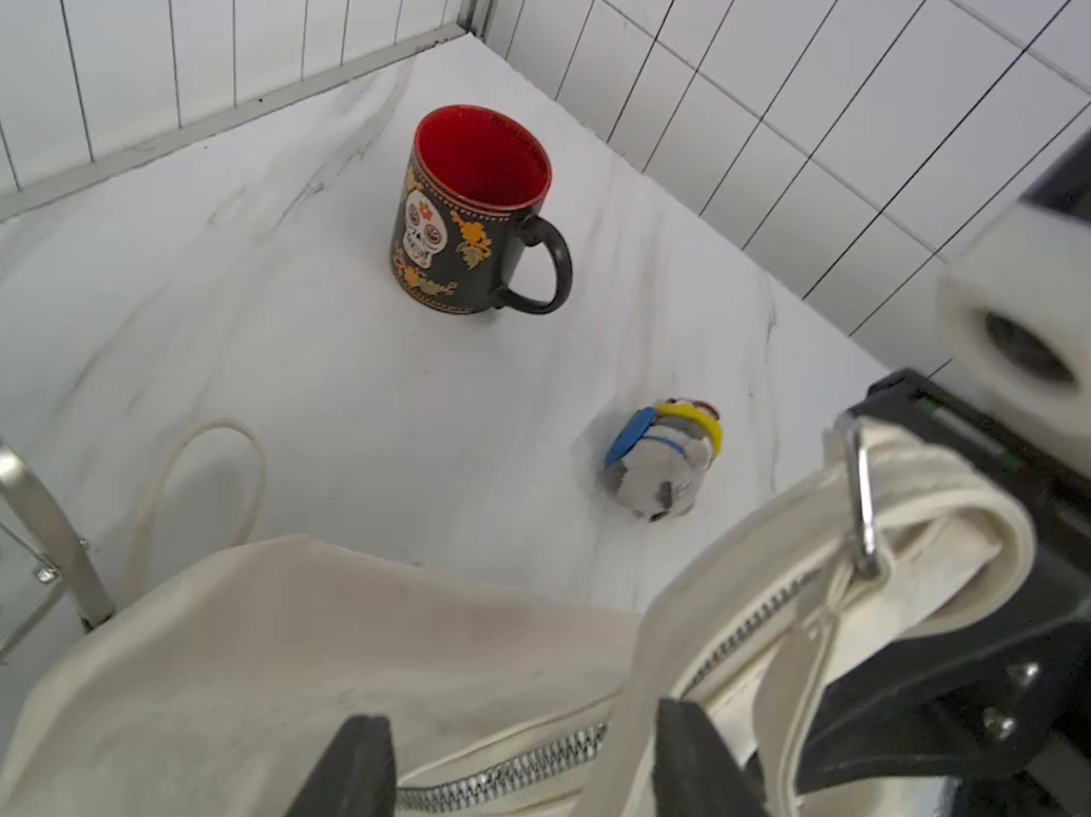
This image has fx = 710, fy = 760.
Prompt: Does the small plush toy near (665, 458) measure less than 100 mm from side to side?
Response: Yes

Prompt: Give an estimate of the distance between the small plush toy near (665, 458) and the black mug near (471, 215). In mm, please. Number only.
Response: 199

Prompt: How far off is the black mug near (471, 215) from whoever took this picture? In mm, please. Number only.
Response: 466

